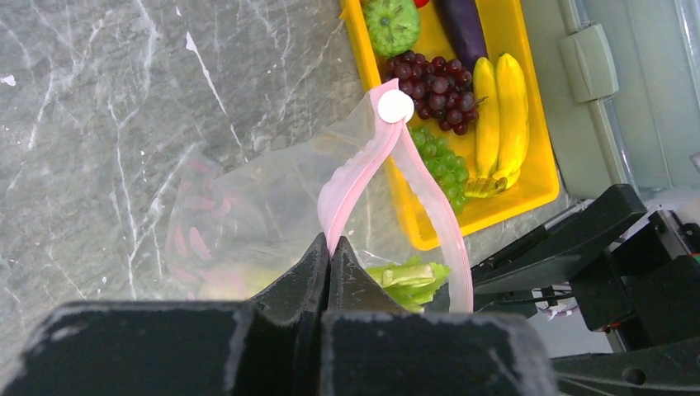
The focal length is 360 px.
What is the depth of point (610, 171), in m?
0.496
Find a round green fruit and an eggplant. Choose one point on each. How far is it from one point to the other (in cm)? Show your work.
Round green fruit: pixel (392, 18), depth ≈ 39.8 cm
Eggplant: pixel (472, 49), depth ≈ 48.3 cm
Offset across the image ≈ 12.0 cm
Depth offset = 48.3 - 39.8 = 8.5 cm
Distance = sqrt(offset across the image^2 + depth offset^2) = sqrt(12.0^2 + 8.5^2) = 14.7 cm
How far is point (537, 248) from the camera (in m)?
0.241
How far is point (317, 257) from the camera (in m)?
0.112
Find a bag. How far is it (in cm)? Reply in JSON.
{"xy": [251, 214], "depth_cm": 43.0}
